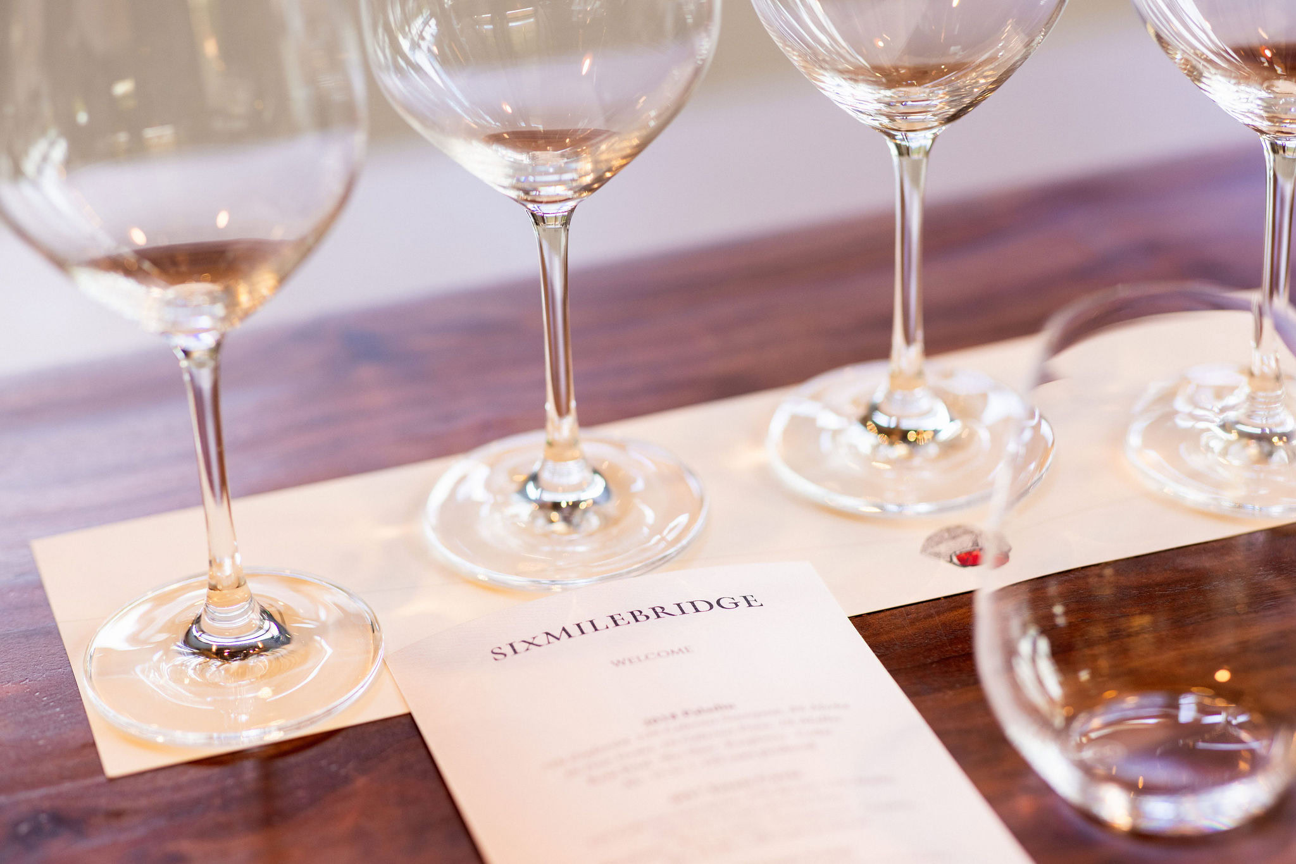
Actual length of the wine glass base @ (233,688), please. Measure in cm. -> I'd guess 7 cm.
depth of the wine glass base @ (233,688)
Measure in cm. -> Looks like 52 cm.
